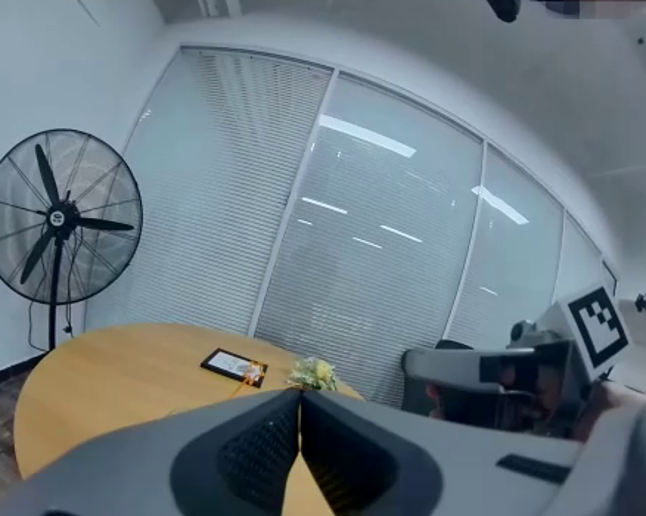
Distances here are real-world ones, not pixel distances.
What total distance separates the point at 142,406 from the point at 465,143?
6.617 ft

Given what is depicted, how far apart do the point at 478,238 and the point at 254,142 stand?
1.458m

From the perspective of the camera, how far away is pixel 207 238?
3.512ft

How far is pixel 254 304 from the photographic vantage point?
3.584 ft

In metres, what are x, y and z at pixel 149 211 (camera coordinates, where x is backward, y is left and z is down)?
(-1.022, 0.950, -0.284)

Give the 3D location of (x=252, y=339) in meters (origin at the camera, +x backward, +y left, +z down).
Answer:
(-0.976, 0.330, 0.389)

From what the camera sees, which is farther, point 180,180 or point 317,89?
point 317,89

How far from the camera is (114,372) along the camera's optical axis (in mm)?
366

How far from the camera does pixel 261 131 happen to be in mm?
1139

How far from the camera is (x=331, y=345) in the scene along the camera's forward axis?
3.749 feet

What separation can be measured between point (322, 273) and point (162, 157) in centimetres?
112.9

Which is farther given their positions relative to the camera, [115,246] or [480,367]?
[115,246]

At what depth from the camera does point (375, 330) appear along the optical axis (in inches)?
46.60

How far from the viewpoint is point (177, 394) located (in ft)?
1.356

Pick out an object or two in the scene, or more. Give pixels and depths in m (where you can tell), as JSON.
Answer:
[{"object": "fan", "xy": [56, 223]}, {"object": "flowers", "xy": [313, 375], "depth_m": 0.693}, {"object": "window blinds", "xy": [369, 261]}, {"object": "tabletop", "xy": [102, 381], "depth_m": 0.317}]

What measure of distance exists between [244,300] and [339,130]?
1080mm

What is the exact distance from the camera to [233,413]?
0.072 metres

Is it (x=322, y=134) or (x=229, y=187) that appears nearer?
(x=229, y=187)
